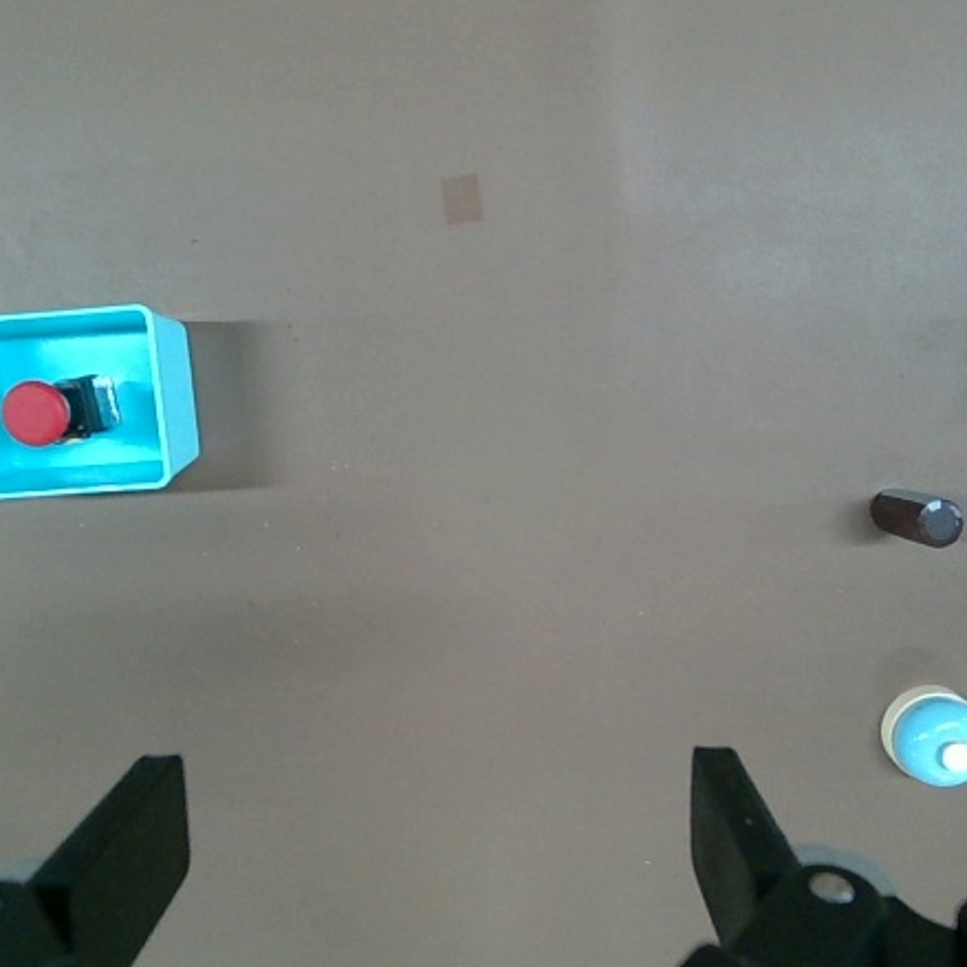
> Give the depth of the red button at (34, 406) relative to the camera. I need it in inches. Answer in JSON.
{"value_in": 19.2}
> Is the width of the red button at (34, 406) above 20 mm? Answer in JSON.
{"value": true}
